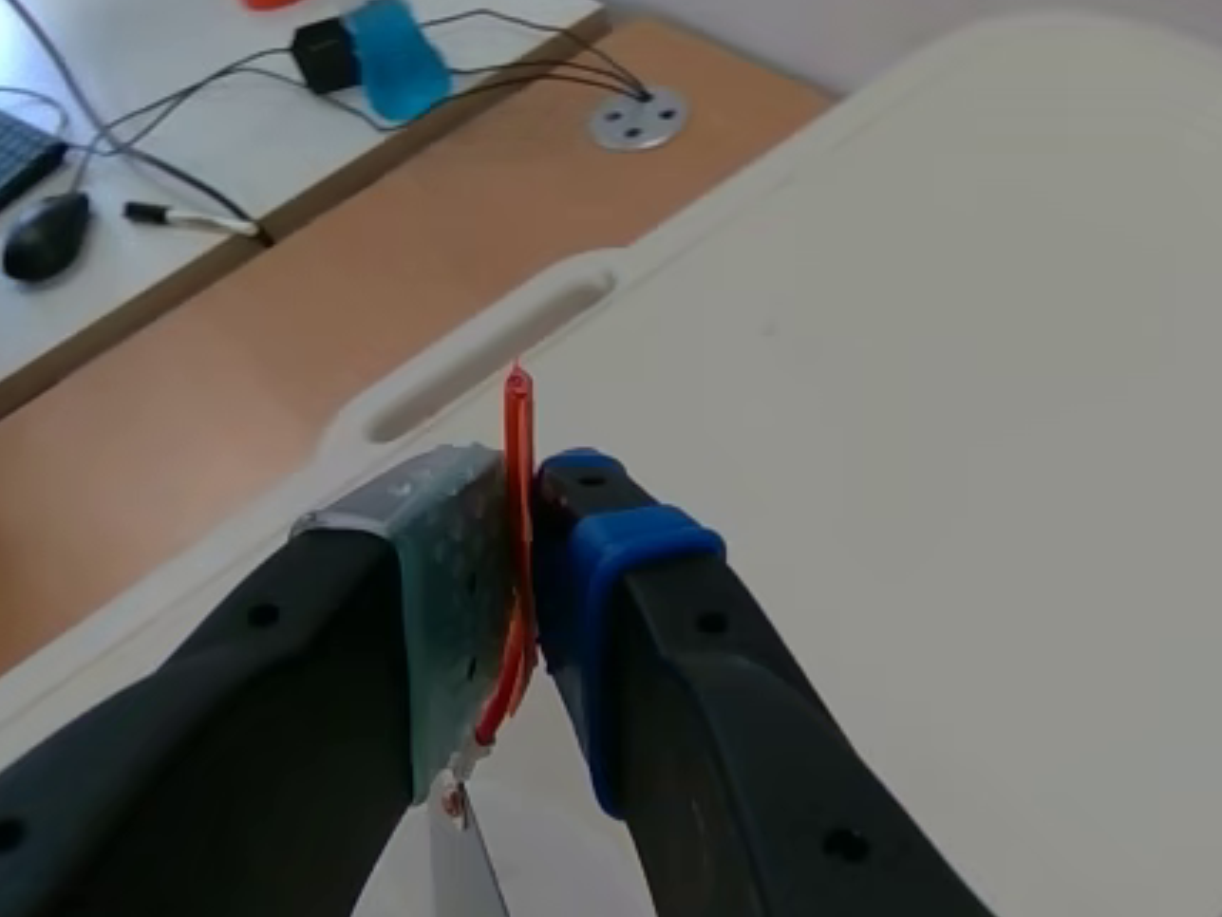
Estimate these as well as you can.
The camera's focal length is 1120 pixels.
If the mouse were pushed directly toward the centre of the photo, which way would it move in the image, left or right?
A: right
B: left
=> A: right
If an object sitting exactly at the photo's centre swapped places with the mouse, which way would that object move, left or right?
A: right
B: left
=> B: left
